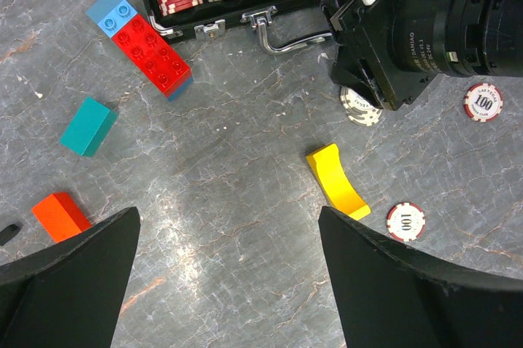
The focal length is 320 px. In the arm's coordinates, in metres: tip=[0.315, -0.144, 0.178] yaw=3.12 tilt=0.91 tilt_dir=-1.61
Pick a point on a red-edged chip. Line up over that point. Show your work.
Red-edged chip: at (483, 101)
Going straight down, the gripper lands at: (226, 198)
Offset right in the picture ~ 0.266 m
Offset up in the picture ~ 0.100 m
Picture right, in the arm's axes = (cos(yaw), sin(yaw)) = (cos(3.12), sin(3.12)) = (-1.000, 0.022)
Picture up, in the arm's axes = (-sin(yaw), cos(yaw)) = (-0.022, -1.000)
Move = offset right * picture right + offset up * picture up = 0.266 * (-1.000, 0.022) + 0.100 * (-0.022, -1.000) = (-0.268, -0.094) m
New position = tip + move = (0.315, -0.144) + (-0.268, -0.094) = (0.047, -0.238) m
Length of the move = sqrt((-0.268)**2 + (-0.094)**2) = 0.284 m
Already lined up (within 0.02 m)? 0.284 >= 0.02, so no
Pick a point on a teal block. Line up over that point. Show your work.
Teal block: at (94, 119)
Going straight down, the gripper lands at: (226, 198)
Offset right in the picture ~ -0.121 m
Offset up in the picture ~ 0.074 m
Picture right, in the arm's axes = (cos(yaw), sin(yaw)) = (cos(3.12), sin(3.12)) = (-1.000, 0.022)
Picture up, in the arm's axes = (-sin(yaw), cos(yaw)) = (-0.022, -1.000)
Move = offset right * picture right + offset up * picture up = -0.121 * (-1.000, 0.022) + 0.074 * (-0.022, -1.000) = (0.119, -0.077) m
New position = tip + move = (0.315, -0.144) + (0.119, -0.077) = (0.434, -0.221) m
Length of the move = sqrt(0.119**2 + (-0.077)**2) = 0.142 m
Already lined up (within 0.02 m)? 0.142 >= 0.02, so no
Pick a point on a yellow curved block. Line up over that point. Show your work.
Yellow curved block: at (349, 203)
Going straight down, the gripper lands at: (226, 198)
Offset right in the picture ~ 0.118 m
Offset up in the picture ~ -0.004 m
Picture right, in the arm's axes = (cos(yaw), sin(yaw)) = (cos(3.12), sin(3.12)) = (-1.000, 0.022)
Picture up, in the arm's axes = (-sin(yaw), cos(yaw)) = (-0.022, -1.000)
Move = offset right * picture right + offset up * picture up = 0.118 * (-1.000, 0.022) + (-0.004) * (-0.022, -1.000) = (-0.118, 0.007) m
New position = tip + move = (0.315, -0.144) + (-0.118, 0.007) = (0.197, -0.137) m
Length of the move = sqrt((-0.118)**2 + 0.007**2) = 0.118 m
Already lined up (within 0.02 m)? 0.118 >= 0.02, so no
